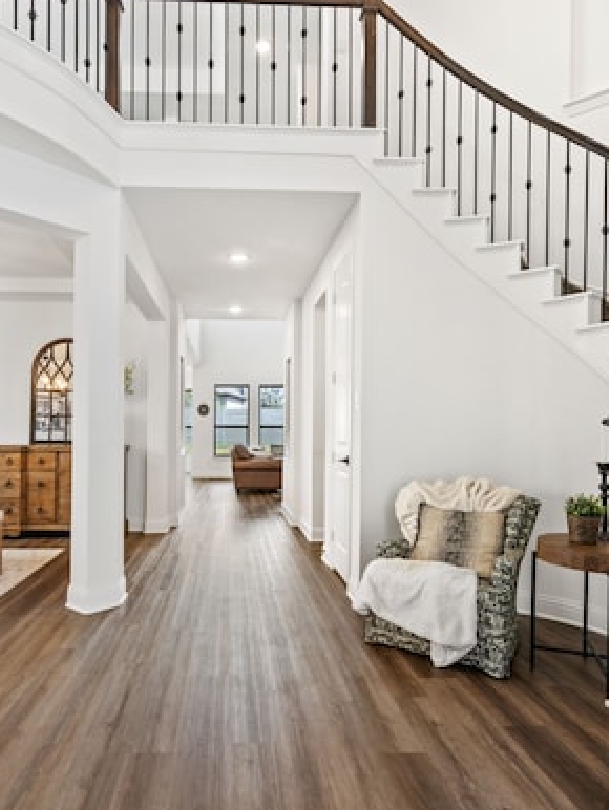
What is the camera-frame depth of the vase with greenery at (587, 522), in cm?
260.4
